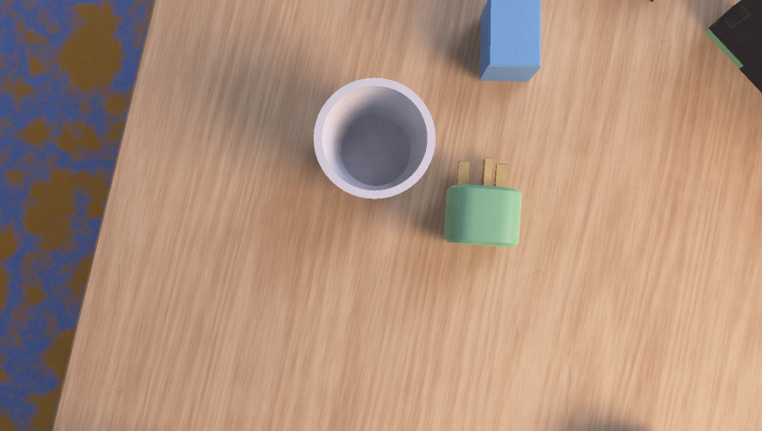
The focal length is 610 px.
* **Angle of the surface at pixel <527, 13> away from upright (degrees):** 90°
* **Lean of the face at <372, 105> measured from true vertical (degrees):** 10°
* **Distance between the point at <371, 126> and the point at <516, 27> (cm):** 10 cm
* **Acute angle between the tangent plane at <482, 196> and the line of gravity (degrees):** 90°
